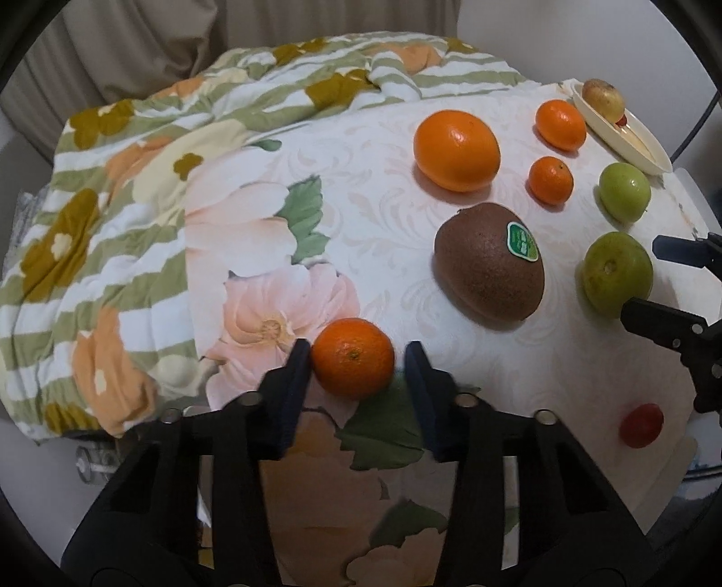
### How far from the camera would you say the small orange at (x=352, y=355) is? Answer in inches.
It's roughly 4.0 inches from the lens.

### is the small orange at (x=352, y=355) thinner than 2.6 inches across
Yes

